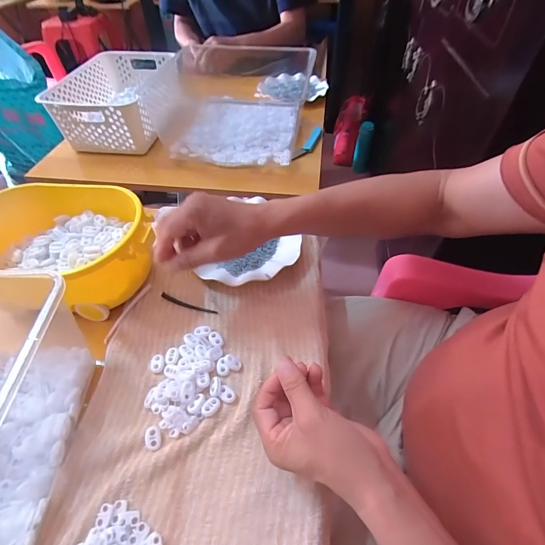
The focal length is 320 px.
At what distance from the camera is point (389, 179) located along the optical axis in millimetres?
405

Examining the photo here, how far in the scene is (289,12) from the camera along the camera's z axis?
1.040 meters

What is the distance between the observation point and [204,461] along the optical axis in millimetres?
320

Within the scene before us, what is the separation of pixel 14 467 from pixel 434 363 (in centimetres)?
43.4

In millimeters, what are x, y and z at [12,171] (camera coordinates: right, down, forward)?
(-995, -387, 1237)

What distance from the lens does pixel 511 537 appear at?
0.232 m

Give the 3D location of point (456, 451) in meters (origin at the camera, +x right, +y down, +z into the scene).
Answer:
(0.164, 0.159, 0.287)

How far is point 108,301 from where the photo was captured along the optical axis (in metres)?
0.410

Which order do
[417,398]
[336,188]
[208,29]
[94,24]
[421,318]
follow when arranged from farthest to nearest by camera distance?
[94,24] > [208,29] > [421,318] > [336,188] > [417,398]

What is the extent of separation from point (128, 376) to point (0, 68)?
1.400 meters

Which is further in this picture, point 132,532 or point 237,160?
point 237,160

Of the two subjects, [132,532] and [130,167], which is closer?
[132,532]

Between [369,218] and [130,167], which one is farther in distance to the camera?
[130,167]

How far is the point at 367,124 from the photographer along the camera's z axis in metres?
1.418

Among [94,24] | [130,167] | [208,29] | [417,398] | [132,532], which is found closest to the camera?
[132,532]

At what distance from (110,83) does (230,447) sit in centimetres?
89.6

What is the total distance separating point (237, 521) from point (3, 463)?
0.756 feet

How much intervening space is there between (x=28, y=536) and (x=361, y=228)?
0.439m

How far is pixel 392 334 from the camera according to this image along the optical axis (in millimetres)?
454

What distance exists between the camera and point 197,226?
34.4 cm

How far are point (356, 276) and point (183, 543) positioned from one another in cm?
96.7

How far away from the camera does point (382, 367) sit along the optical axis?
0.440 m

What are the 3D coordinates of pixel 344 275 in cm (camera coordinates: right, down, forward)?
(25.3, 0.9, 112.9)
